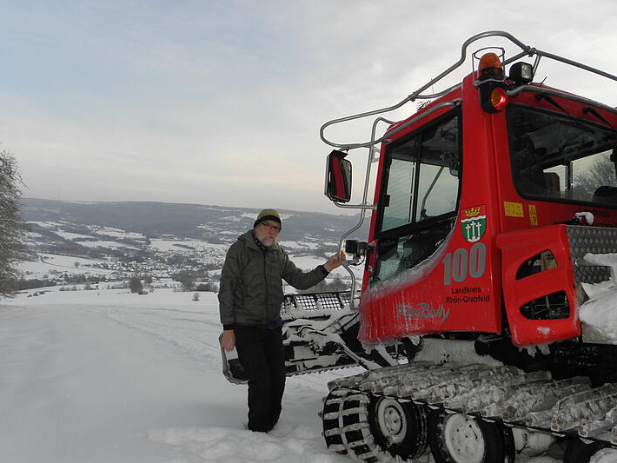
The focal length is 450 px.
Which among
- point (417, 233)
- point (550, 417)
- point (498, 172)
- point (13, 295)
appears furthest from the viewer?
point (13, 295)

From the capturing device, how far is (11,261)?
2294cm

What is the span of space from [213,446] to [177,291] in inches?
1442

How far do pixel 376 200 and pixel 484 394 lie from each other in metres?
1.86

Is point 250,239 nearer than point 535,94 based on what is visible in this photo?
No

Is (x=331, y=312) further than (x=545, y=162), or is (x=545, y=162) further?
(x=331, y=312)

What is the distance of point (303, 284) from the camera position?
432 cm

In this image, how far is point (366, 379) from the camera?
3.39 m

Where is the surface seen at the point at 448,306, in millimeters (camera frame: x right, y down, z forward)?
(877, 468, 2811)

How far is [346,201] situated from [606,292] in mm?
1993

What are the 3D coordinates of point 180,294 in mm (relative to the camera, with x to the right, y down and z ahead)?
(-9854, 4812, 34147)

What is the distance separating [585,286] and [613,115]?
198cm

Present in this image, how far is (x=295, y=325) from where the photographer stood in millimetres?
4857

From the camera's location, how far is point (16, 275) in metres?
22.7

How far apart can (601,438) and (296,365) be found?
3.16 metres

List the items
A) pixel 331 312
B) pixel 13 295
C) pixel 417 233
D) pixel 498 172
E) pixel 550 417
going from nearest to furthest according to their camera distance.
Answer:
pixel 550 417, pixel 498 172, pixel 417 233, pixel 331 312, pixel 13 295

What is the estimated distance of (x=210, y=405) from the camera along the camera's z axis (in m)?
4.72

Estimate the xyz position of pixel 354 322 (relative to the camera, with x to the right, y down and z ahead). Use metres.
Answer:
(0.50, 1.00, 4.90)

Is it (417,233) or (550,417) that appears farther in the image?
(417,233)

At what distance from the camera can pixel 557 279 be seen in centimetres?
225

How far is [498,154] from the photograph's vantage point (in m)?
2.76

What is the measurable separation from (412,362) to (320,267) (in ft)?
3.91

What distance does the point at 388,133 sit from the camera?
3.76 meters
